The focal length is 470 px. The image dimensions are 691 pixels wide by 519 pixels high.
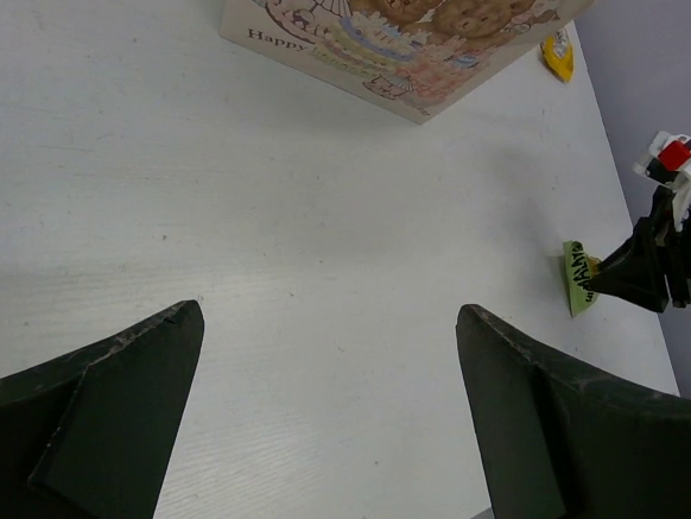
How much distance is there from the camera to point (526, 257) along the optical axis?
510 mm

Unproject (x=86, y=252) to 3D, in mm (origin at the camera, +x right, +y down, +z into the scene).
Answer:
(-150, -4, 268)

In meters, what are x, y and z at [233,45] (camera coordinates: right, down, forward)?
(-0.087, -0.165, 0.358)

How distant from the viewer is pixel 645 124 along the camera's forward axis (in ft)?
2.303

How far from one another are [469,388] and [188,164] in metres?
0.252

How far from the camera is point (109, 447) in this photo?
0.306 ft

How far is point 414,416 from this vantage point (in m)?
0.374

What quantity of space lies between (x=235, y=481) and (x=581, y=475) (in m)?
0.259

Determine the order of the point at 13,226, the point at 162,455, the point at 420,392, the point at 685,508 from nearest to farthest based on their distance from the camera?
the point at 685,508, the point at 162,455, the point at 13,226, the point at 420,392

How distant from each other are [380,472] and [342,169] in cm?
24.0

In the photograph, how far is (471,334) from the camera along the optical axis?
0.434 feet

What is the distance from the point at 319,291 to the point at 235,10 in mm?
210

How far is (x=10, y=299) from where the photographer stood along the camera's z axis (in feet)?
0.795

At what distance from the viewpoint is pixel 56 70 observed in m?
0.282

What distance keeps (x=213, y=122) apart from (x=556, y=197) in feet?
1.415

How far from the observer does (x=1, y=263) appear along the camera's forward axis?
24.4 cm

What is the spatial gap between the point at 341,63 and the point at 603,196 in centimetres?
46.4

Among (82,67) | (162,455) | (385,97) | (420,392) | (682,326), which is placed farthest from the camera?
(682,326)

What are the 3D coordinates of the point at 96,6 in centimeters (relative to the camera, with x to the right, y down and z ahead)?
(-16.4, -16.7, 30.5)

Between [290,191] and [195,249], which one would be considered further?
[290,191]

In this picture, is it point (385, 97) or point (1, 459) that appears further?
point (385, 97)

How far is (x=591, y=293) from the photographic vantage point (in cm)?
53.1

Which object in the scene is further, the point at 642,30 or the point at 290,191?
the point at 642,30
